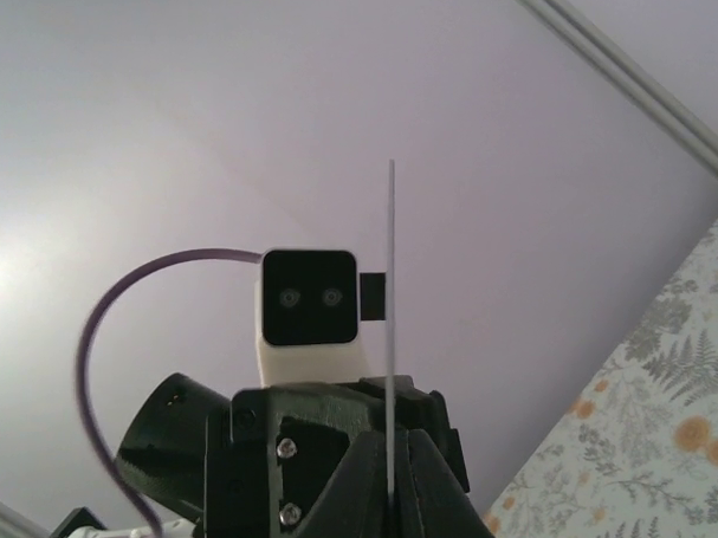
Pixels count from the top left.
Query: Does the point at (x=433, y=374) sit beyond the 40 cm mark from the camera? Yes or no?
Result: yes
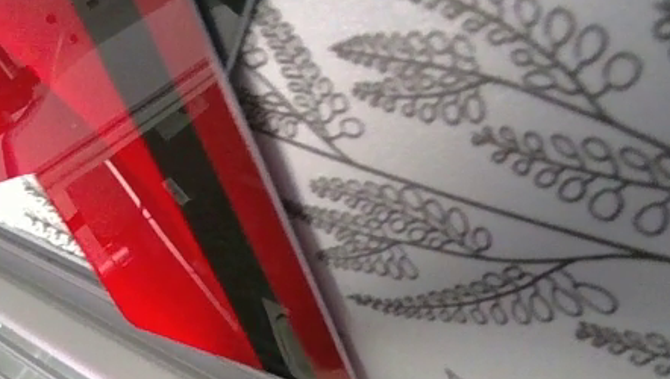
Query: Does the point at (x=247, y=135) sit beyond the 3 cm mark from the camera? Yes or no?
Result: yes
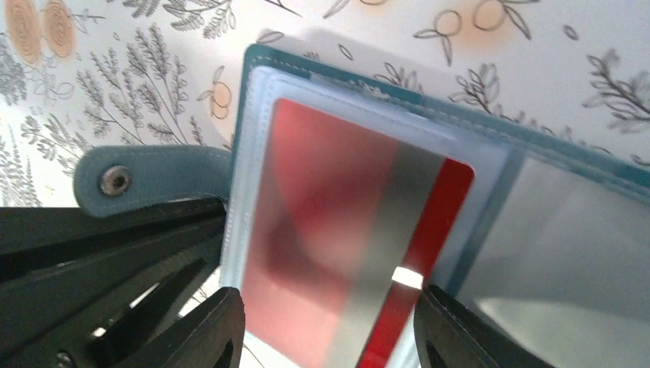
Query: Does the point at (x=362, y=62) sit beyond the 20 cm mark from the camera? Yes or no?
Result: no
